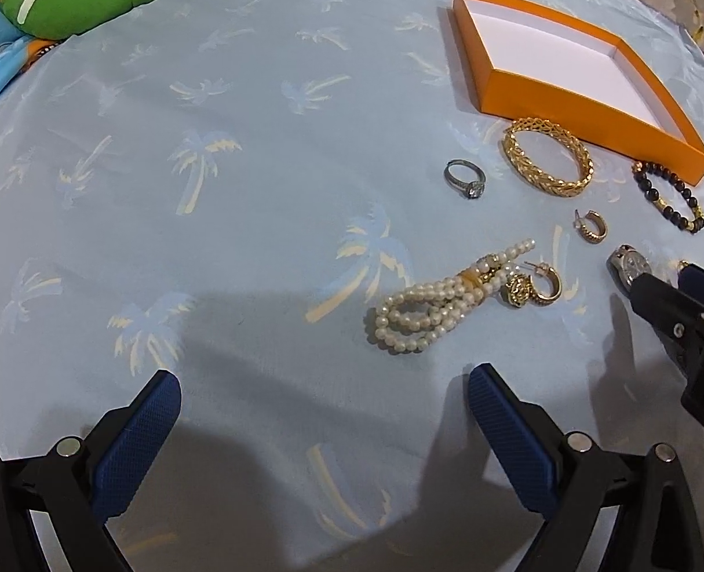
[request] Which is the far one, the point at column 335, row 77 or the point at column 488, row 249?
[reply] point at column 335, row 77
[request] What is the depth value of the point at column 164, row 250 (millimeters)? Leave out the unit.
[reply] 139
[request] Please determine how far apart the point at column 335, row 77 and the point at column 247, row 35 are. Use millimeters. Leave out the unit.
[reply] 114
